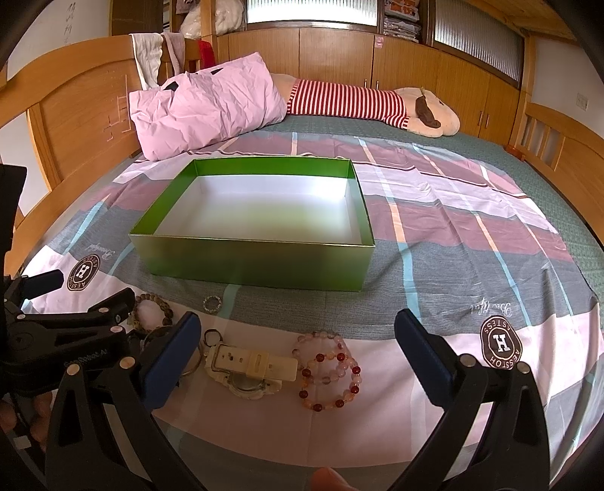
**Relative to the camera, is point (401, 408) nearer than point (251, 99)?**
yes

**Which would the camera see as farther away: point (350, 109) or point (245, 223)? Answer in a sentence.**
I think point (350, 109).

**How far away does point (264, 366) sit from the point where this was shot? Answer in a sentence.**
It's about 146 mm away.

**Which one is more in the foreground, point (255, 65) or point (476, 305)? Tell me briefly.**
point (476, 305)

**How far apart are point (476, 305) and point (255, 65) in real space, point to point? Tell me briefly.**
Roughly 919 mm in a straight line.

